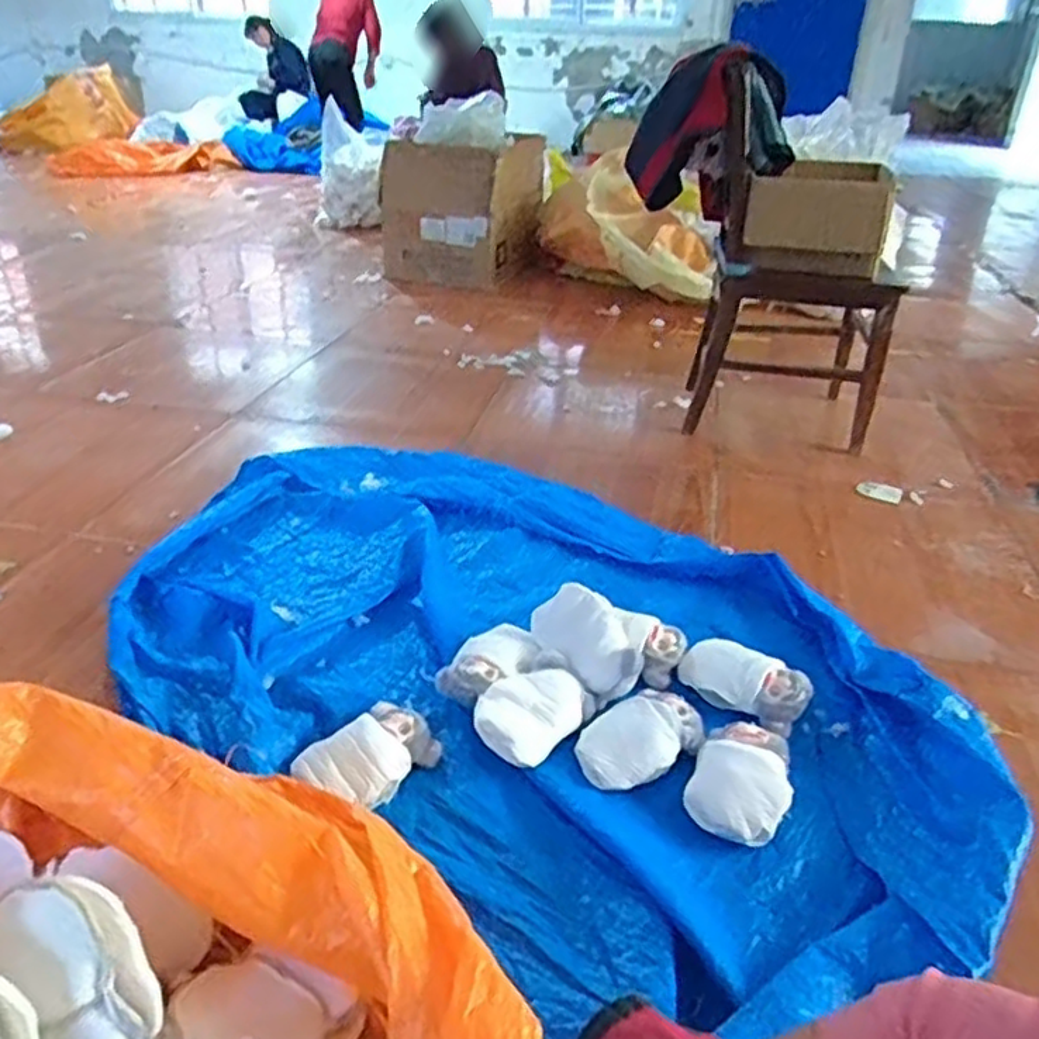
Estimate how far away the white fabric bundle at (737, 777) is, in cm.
102.2
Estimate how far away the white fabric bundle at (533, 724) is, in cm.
111.3
